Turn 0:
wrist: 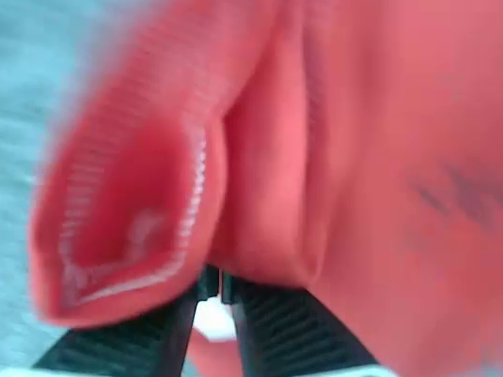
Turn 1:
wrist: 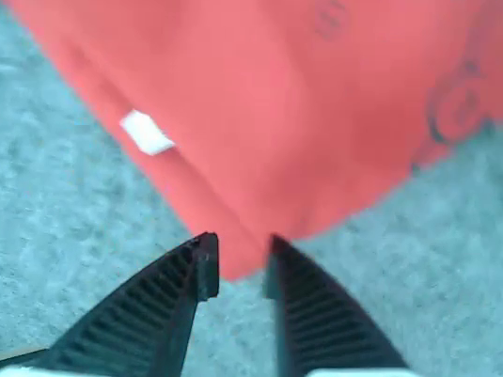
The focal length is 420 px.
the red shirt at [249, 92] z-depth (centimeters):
17
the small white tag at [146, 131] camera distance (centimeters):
18
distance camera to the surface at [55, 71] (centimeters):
17
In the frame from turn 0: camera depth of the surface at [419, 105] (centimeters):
13
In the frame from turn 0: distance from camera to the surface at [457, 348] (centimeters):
17
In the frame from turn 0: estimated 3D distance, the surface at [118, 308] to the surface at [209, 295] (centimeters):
3
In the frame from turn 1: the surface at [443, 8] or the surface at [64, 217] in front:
surface at [443, 8]
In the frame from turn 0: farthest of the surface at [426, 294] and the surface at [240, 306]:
surface at [426, 294]
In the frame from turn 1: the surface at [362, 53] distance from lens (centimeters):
16
